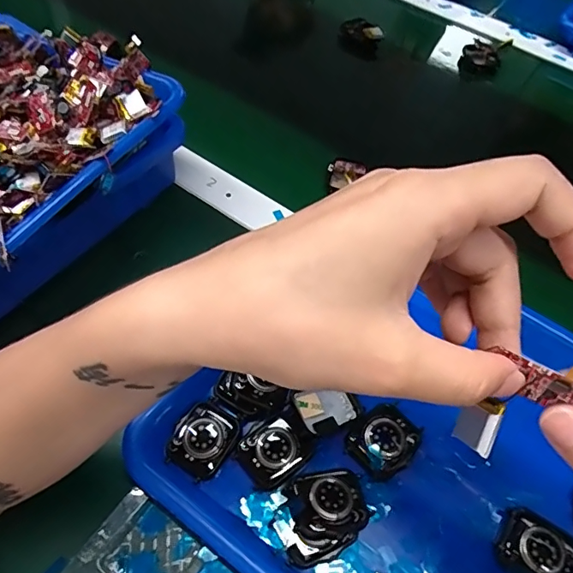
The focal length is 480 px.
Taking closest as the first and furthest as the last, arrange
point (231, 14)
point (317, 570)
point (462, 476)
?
point (317, 570), point (462, 476), point (231, 14)

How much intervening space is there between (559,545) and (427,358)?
21.9 centimetres

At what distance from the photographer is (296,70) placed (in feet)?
5.832

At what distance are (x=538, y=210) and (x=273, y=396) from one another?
20.6 centimetres

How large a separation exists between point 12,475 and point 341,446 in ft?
0.596

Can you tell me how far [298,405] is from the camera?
1.024ft

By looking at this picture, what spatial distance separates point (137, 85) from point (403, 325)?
1.074 ft

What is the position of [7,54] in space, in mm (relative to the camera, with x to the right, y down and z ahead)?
(-235, -195, 413)

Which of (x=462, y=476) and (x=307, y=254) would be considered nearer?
(x=307, y=254)

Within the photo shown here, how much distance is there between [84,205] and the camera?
0.342 m

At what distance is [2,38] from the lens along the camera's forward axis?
0.421 meters

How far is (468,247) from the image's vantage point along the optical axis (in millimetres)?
163

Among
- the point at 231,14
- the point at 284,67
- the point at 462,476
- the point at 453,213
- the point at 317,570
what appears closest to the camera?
the point at 453,213

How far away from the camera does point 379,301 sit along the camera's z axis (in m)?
0.137

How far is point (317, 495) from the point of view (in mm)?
276

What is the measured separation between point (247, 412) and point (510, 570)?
17.9cm

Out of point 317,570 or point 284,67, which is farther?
point 284,67

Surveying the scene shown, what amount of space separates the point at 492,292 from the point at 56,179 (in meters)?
0.265

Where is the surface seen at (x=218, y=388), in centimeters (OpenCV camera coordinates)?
(-4.5, 6.8, 31.8)

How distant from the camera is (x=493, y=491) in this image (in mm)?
299

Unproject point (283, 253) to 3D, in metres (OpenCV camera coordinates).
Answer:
(-0.001, -0.009, 0.139)

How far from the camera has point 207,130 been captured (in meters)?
1.754
